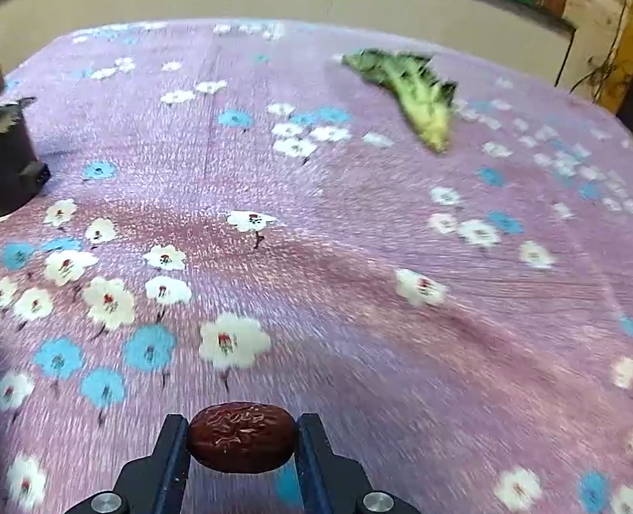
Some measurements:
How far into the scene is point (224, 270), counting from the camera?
Approx. 7.0 in.
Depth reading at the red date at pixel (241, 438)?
Approx. 4.0 in.
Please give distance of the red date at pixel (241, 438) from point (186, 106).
Approx. 10.6 in.
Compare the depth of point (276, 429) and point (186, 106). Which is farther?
Point (186, 106).
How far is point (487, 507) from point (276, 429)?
Approx. 3.7 in.
